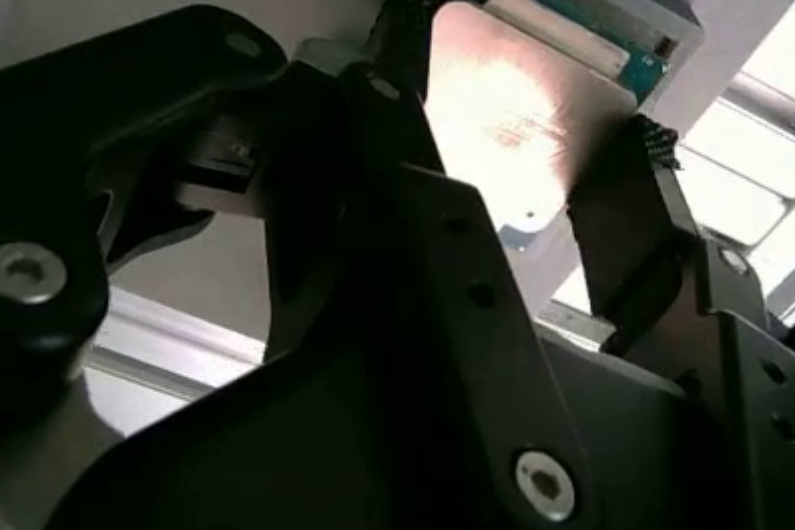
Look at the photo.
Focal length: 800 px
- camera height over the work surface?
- 15.5 centimeters
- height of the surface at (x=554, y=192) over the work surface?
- 2.8 centimeters
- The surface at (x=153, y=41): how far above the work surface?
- 6.5 centimeters
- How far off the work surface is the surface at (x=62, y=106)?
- 8.2 centimeters
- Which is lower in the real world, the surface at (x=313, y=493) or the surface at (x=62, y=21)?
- The surface at (x=62, y=21)
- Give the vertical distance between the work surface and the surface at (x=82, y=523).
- 12.3 centimeters
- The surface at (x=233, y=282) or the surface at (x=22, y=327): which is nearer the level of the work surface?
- The surface at (x=233, y=282)
